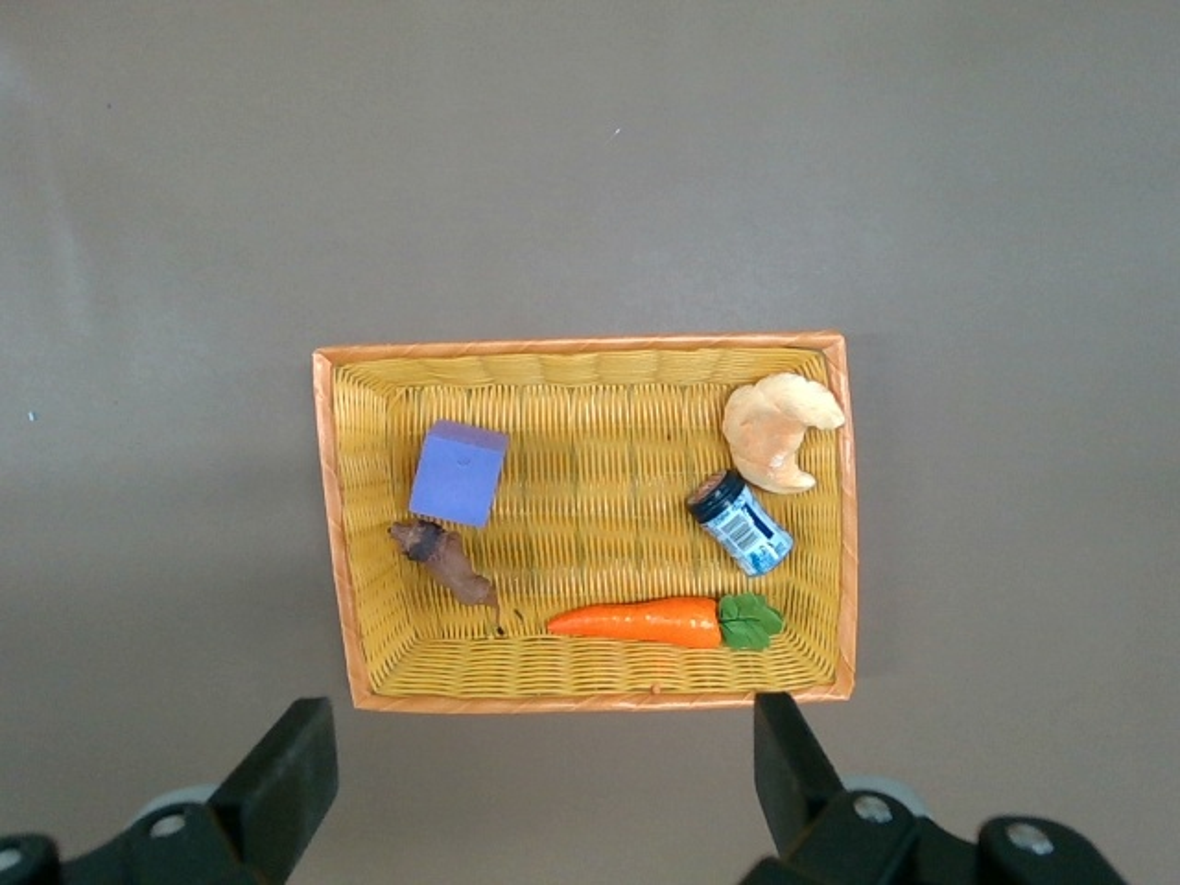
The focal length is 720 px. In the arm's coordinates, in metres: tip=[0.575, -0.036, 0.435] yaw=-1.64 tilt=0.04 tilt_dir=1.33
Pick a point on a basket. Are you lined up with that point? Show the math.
Basket: at (609, 419)
Where the gripper would land: (596, 460)
Error right in the picture ≈ 0.012 m
Error up in the picture ≈ 0.034 m
Picture right, in the arm's axes = (cos(yaw), sin(yaw)) = (cos(-1.64), sin(-1.64)) = (-0.069, -0.998)
Picture up, in the arm's axes = (-sin(yaw), cos(yaw)) = (0.998, -0.069)
Move = error right * picture right + error up * picture up = 0.012 * (-0.069, -0.998) + 0.034 * (0.998, -0.069) = (0.033, -0.014) m
Goal = tip + move = (0.575, -0.036) + (0.033, -0.014) = (0.608, -0.050) m
Distance to move = sqrt(0.033^2 + (-0.014)^2) = 0.036 m
Lined up (within 0.02 m)? 0.036 >= 0.02, so no
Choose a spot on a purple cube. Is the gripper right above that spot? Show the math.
Purple cube: at (456, 478)
Where the gripper would land: (596, 460)
Error right in the picture ≈ -0.101 m
Error up in the picture ≈ -0.004 m
Picture right, in the arm's axes = (cos(yaw), sin(yaw)) = (cos(-1.64), sin(-1.64)) = (-0.069, -0.998)
Picture up, in the arm's axes = (-sin(yaw), cos(yaw)) = (0.998, -0.069)
Move = error right * picture right + error up * picture up = -0.101 * (-0.069, -0.998) + (-0.004) * (0.998, -0.069) = (0.003, 0.101) m
Goal = tip + move = (0.575, -0.036) + (0.003, 0.101) = (0.578, 0.065) m
Distance to move = sqrt(0.003^2 + 0.101^2) = 0.101 m
Lined up (within 0.02 m)? 0.101 >= 0.02, so no
